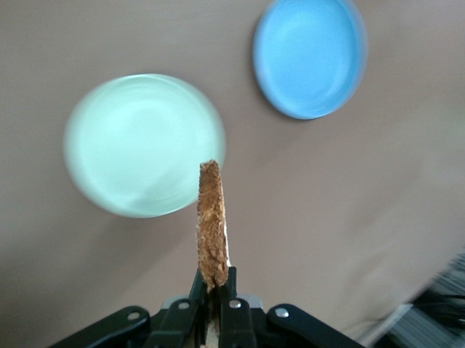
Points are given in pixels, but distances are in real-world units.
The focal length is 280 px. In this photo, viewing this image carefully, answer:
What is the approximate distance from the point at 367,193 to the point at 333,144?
0.489 ft

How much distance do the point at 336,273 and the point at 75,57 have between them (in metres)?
0.631

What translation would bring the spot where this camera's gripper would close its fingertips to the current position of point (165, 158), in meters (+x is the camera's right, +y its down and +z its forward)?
(-0.094, -0.089, 0.259)

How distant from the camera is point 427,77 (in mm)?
578

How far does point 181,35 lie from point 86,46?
12.4 centimetres

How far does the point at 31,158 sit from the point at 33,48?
0.450ft

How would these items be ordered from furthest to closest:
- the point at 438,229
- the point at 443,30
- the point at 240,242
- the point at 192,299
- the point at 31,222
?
the point at 438,229, the point at 443,30, the point at 240,242, the point at 31,222, the point at 192,299

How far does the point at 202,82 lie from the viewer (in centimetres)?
42.1

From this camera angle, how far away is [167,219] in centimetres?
45.5

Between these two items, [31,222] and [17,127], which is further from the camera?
[31,222]

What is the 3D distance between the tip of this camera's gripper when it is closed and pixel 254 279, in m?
0.412

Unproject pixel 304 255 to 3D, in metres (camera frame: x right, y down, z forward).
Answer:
(0.144, 0.163, 0.580)

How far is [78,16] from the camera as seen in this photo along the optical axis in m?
0.347

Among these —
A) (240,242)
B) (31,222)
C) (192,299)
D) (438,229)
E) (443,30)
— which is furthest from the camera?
(438,229)

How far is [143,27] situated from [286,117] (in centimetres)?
25.8

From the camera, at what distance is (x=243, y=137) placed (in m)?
0.467

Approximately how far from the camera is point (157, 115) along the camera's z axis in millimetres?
404

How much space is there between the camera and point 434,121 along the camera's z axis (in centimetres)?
61.7

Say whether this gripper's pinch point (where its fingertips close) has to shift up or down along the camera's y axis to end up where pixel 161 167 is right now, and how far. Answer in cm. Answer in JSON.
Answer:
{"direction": "up", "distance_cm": 7.6}

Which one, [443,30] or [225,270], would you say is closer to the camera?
[225,270]

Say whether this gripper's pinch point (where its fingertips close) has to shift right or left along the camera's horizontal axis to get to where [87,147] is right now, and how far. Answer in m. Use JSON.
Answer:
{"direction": "left", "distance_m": 0.186}

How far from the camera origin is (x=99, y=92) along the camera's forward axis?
375mm

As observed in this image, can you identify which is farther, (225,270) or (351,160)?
(351,160)

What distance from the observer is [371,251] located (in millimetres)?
651

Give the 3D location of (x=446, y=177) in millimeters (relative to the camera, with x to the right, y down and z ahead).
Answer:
(516, 1, 680)

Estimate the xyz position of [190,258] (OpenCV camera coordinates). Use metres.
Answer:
(-0.077, 0.141, 0.488)

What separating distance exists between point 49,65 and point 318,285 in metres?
0.624
